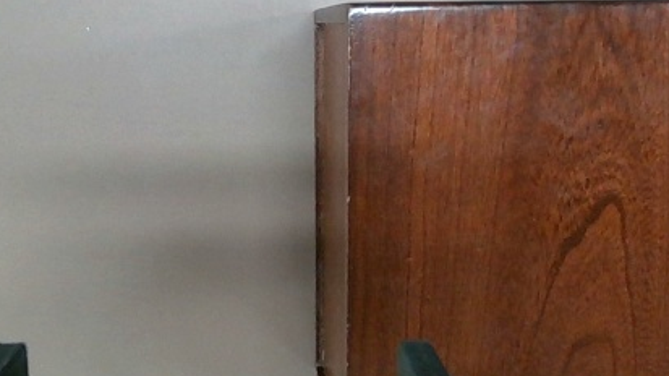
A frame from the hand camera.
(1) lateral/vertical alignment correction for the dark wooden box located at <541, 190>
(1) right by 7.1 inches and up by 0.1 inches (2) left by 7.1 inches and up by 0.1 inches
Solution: (1) right by 7.1 inches and up by 0.1 inches
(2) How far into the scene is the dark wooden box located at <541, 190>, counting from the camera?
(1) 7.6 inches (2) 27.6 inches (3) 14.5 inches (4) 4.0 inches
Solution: (3) 14.5 inches
